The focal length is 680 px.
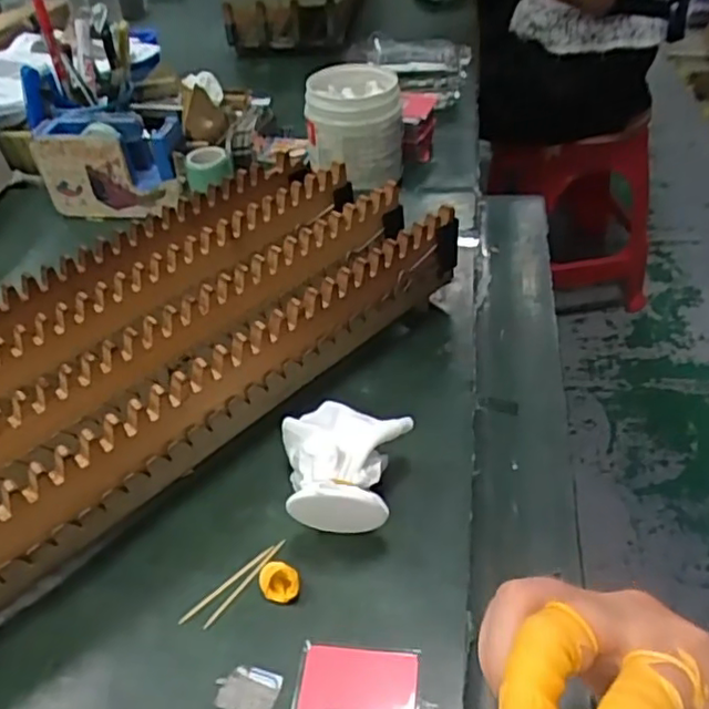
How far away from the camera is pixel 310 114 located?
660mm

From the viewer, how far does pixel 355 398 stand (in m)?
0.460

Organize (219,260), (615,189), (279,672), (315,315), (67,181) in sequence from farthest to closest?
(615,189) > (67,181) > (219,260) > (315,315) > (279,672)

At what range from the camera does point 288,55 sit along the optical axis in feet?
3.162

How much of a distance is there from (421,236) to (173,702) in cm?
31.8

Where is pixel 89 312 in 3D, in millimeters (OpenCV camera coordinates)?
(-171, -27, 440)

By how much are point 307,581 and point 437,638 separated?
0.073 m

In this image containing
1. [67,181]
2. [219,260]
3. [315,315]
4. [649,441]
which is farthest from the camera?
[649,441]

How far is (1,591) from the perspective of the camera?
339mm

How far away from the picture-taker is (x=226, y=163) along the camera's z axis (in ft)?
1.904

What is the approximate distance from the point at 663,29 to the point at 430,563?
1251mm

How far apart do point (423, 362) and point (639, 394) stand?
109.4cm

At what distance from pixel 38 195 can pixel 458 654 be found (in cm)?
61.9

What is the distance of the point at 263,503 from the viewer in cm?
40.4

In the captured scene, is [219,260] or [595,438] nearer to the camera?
[219,260]

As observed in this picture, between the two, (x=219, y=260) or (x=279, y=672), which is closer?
(x=279, y=672)

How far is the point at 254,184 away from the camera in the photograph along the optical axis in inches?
21.84

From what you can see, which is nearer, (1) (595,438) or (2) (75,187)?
(2) (75,187)

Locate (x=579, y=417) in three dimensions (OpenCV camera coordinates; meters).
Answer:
(0.465, 0.129, 1.408)

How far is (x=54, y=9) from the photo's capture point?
1.007 metres

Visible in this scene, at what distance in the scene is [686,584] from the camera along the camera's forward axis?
1122 mm

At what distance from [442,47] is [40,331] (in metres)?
0.654

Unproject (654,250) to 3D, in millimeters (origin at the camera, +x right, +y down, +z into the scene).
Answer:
(760, -263, 1731)
